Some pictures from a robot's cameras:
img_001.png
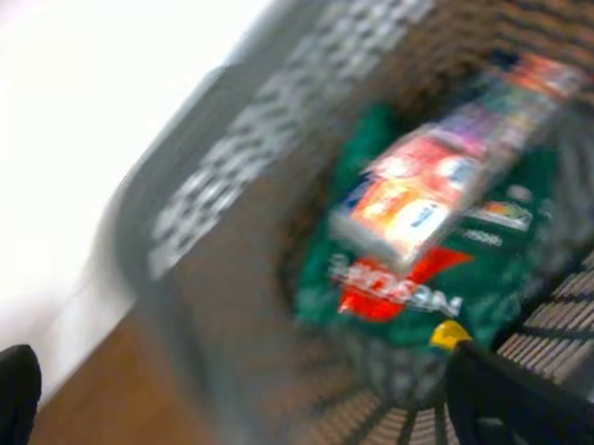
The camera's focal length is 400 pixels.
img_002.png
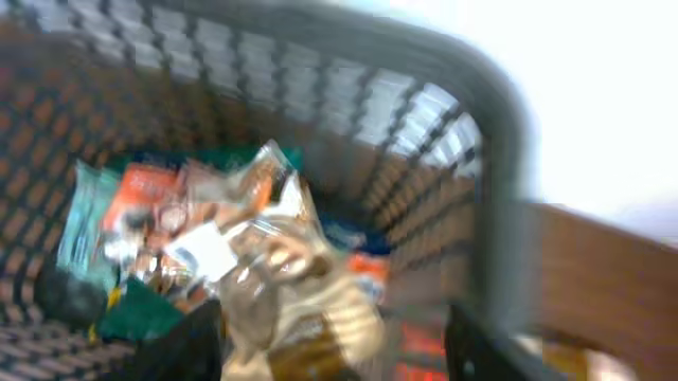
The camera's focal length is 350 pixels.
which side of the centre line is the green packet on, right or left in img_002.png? left
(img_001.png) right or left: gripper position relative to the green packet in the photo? left
